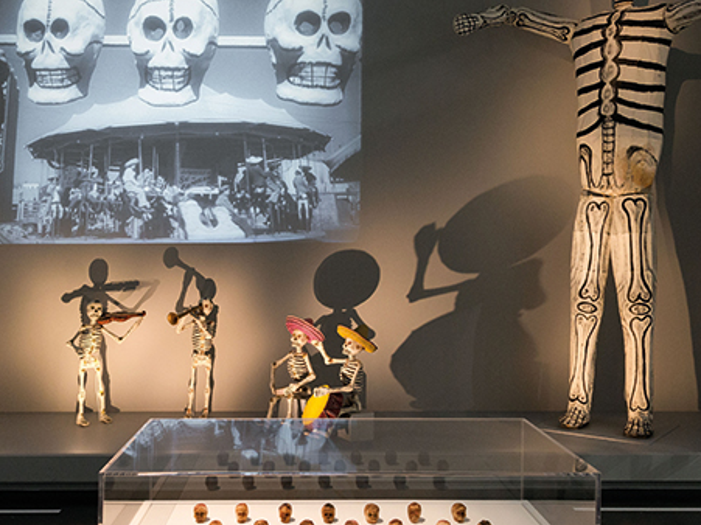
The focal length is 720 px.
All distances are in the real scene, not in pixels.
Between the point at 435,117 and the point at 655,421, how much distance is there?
6.37 feet

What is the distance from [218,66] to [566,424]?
2600mm

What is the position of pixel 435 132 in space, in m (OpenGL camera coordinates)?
(0.47, 0.73, -4.11)

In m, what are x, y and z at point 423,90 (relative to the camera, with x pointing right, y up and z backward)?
(0.40, 0.97, -4.09)

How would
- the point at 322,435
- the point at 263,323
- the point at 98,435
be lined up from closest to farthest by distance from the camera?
the point at 322,435, the point at 98,435, the point at 263,323

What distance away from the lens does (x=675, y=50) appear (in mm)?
4209

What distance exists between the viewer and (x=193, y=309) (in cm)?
354

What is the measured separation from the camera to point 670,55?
165 inches

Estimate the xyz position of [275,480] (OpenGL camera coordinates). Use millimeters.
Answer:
(-203, -583, -1957)

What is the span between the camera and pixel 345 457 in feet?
6.84

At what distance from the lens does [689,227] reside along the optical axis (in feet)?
14.0

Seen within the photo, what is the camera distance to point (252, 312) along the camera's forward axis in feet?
13.2

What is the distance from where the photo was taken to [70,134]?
3.88m

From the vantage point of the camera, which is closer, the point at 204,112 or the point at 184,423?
the point at 184,423

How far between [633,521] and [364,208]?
6.39ft

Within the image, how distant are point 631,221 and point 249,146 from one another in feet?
6.45

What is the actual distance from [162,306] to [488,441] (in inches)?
87.4

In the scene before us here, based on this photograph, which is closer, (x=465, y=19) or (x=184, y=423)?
(x=184, y=423)

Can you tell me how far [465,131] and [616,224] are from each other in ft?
3.23

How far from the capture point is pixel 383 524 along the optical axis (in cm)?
209

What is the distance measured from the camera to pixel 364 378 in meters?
3.90

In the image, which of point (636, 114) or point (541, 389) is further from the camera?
point (541, 389)

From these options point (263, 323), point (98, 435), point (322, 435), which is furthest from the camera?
point (263, 323)
